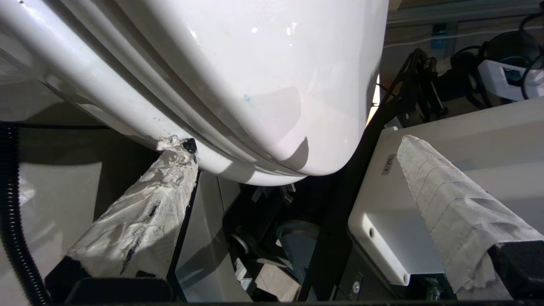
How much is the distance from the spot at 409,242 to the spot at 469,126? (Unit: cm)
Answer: 15.8 cm
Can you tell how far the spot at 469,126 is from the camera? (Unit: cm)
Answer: 32.8 cm
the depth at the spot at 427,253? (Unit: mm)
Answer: 319 mm
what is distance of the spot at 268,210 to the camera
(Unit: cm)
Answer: 50.8 cm
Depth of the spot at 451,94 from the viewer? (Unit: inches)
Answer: 21.0 in
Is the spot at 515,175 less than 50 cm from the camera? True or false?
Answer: True
